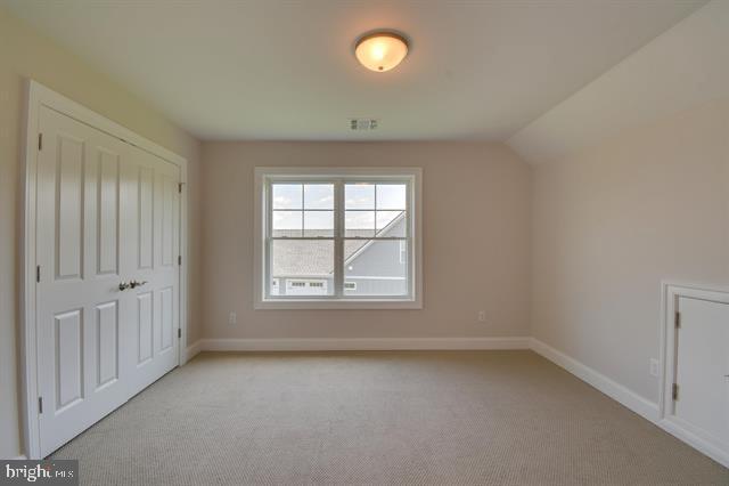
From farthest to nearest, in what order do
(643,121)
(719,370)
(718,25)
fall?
(643,121), (719,370), (718,25)

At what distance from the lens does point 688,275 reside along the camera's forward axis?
202 centimetres

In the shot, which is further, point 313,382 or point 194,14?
point 313,382

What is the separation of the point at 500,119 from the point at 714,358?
236 centimetres

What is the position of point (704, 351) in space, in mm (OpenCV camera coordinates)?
(2163, 692, 1949)

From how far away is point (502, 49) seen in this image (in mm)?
1869

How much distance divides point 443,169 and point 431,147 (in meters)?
0.30

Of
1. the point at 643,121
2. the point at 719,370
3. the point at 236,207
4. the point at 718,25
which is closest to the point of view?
the point at 718,25

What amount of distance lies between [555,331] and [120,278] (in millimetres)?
4110

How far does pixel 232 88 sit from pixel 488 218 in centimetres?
298

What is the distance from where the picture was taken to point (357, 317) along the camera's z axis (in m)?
3.66

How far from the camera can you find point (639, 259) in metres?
2.37

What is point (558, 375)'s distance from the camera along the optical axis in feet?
9.75

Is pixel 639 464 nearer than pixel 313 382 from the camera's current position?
Yes

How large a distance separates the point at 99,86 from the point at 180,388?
2.46 m

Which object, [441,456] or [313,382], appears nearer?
[441,456]

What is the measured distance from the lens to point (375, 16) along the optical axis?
1600 millimetres

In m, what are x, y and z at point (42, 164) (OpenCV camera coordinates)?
(-1.86, -0.45, 1.77)

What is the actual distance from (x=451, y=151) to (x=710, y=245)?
7.79 feet

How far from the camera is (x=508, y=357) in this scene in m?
3.42

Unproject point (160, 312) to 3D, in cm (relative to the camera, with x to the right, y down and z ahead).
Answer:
(-191, 64, 286)

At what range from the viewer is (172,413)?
2.29 metres

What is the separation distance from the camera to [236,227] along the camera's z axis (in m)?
3.62
